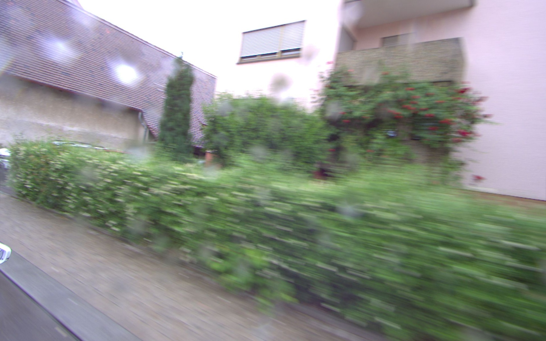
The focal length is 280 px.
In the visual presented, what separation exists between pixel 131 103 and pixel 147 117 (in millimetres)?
1024

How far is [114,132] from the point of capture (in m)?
15.5

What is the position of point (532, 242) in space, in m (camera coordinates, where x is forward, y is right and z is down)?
(2.04, 1.87, 0.45)

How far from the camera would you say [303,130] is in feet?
24.2

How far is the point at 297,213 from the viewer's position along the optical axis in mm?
2893

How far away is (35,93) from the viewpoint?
40.9 feet

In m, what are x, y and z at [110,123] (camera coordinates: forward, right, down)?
(15.24, -8.88, -2.85)

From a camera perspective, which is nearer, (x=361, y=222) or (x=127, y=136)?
(x=361, y=222)

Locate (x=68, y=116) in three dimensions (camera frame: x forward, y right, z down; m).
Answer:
(13.56, -9.95, -2.87)

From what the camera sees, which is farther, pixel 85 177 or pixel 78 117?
pixel 78 117

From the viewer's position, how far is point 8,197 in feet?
24.0

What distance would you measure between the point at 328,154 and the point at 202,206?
5393 millimetres

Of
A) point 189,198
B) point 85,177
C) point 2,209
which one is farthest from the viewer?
point 2,209

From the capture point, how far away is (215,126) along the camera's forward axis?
8.08 m

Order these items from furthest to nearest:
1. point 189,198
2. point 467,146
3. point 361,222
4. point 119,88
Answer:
point 119,88 → point 467,146 → point 189,198 → point 361,222

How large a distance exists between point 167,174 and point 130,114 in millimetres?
14225

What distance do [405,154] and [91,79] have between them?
1517 centimetres

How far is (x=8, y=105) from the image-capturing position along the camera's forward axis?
11770 millimetres

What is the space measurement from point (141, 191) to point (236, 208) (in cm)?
181

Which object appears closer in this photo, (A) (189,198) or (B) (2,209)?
(A) (189,198)

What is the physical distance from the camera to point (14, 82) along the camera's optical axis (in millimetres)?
11827

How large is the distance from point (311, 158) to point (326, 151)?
112 centimetres

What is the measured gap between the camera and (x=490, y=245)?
2.07 metres
